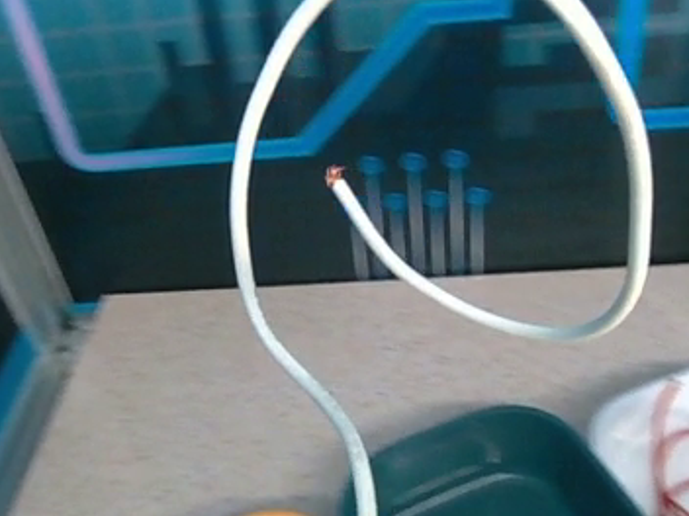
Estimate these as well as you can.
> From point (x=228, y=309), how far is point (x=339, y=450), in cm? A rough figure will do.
21 cm
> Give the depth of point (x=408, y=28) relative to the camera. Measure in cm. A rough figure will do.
60 cm
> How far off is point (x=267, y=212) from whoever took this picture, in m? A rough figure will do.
0.70 m
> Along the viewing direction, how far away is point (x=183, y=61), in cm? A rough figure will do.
62 cm
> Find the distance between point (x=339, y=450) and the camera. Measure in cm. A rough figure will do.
58 cm
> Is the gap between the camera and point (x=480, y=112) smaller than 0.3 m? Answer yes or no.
No
